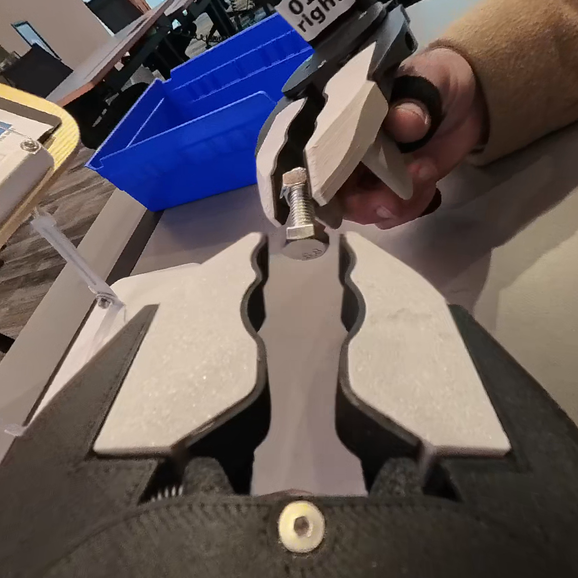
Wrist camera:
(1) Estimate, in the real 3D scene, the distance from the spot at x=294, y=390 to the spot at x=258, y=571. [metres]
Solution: Approx. 0.22 metres.
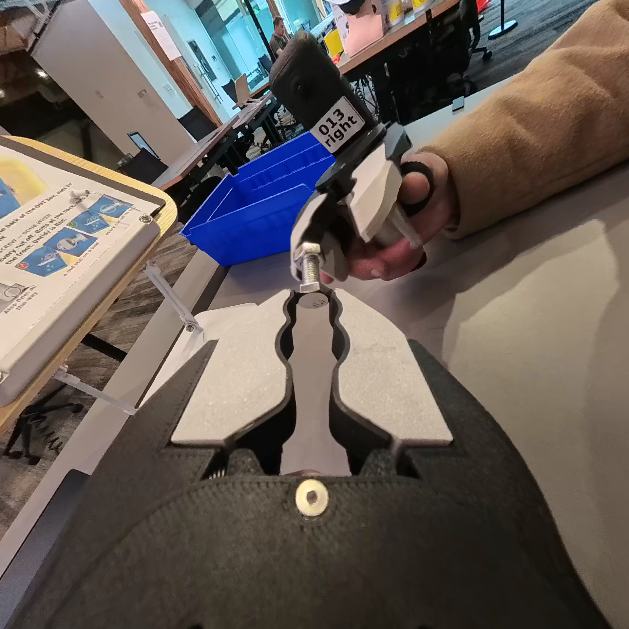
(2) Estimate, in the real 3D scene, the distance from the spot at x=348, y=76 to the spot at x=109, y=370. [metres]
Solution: Approx. 2.76 metres.
